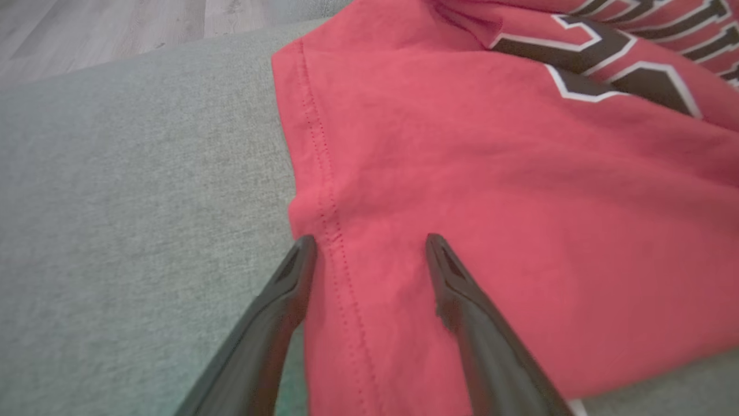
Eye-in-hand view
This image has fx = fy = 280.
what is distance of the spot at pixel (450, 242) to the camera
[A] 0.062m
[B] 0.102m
[B]
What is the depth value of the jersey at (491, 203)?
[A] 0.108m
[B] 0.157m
[A]
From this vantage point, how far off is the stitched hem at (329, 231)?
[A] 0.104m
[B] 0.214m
[A]
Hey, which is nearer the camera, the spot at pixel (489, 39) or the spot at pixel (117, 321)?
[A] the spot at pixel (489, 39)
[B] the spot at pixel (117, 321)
[B]
